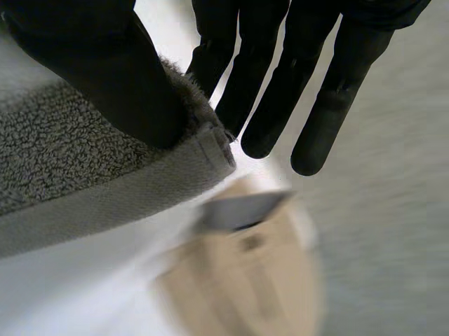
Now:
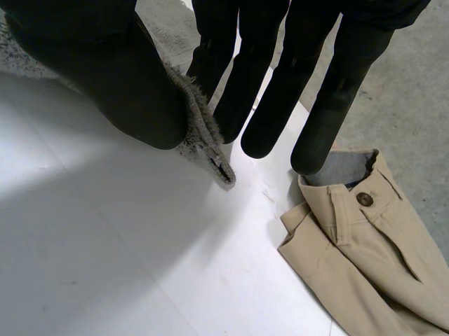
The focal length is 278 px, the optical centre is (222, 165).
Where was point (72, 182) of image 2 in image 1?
out of view
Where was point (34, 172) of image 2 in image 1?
out of view
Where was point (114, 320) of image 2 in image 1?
out of view
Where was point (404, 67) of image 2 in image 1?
hidden
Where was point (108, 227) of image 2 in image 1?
out of view
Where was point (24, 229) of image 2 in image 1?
out of view
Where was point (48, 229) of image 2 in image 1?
out of view
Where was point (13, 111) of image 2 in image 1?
out of view
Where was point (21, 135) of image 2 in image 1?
out of view
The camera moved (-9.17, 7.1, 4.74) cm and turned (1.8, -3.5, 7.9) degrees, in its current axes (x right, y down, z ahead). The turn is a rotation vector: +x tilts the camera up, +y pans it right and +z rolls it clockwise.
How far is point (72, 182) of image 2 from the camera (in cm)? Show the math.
Match in image 1: out of view, so can't triangulate
Depth by eye ≈ 14.5 cm
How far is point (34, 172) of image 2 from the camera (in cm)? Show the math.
Match in image 1: out of view, so can't triangulate
Depth by eye ≈ 13.6 cm
